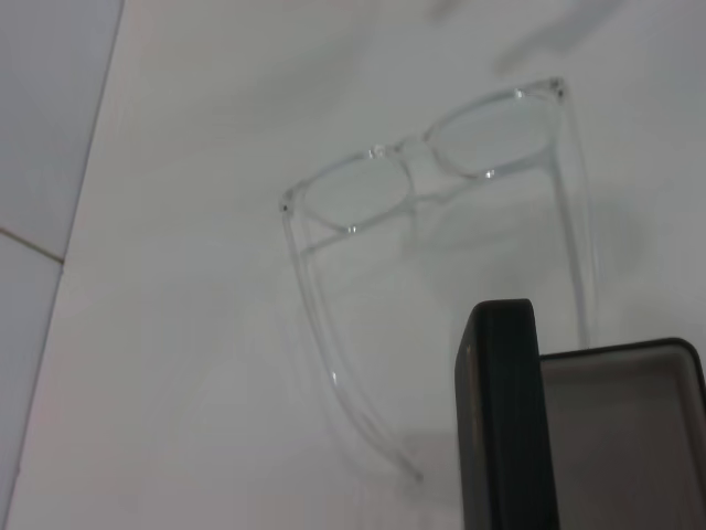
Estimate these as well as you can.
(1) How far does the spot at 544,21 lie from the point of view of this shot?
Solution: roughly 36.5 centimeters
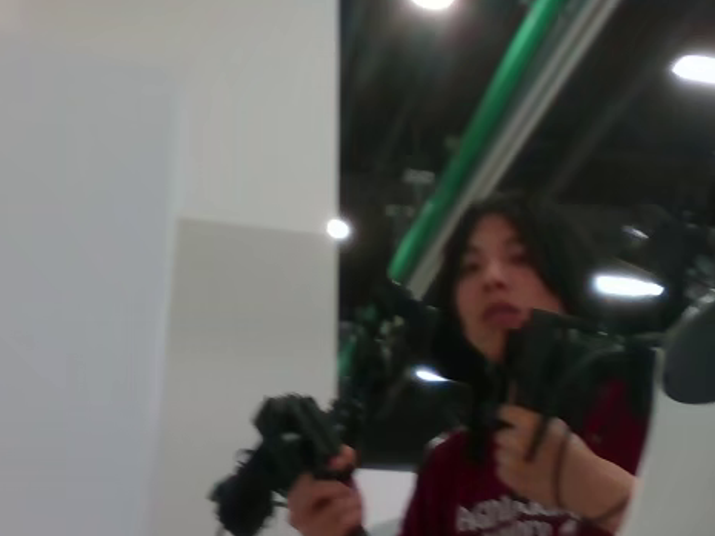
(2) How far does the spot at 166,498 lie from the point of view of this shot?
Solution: roughly 179.3 centimeters
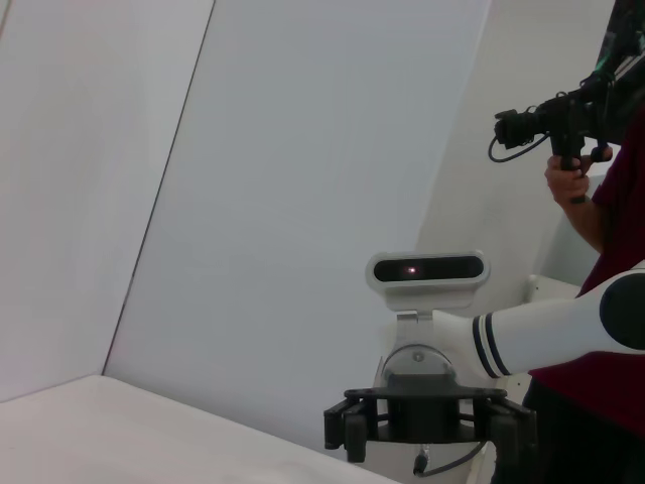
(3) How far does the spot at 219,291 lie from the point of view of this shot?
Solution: roughly 91.9 centimeters
